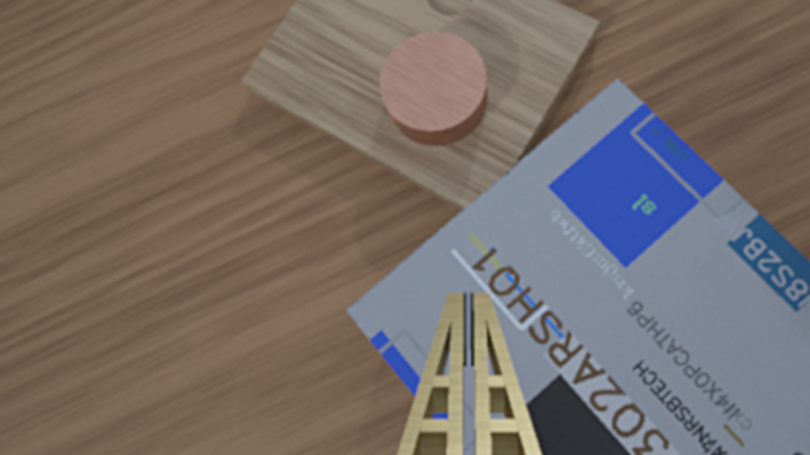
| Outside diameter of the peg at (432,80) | 4.9 cm |
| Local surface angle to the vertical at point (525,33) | 90° |
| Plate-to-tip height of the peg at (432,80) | 2.0 cm |
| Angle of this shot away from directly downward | 16° |
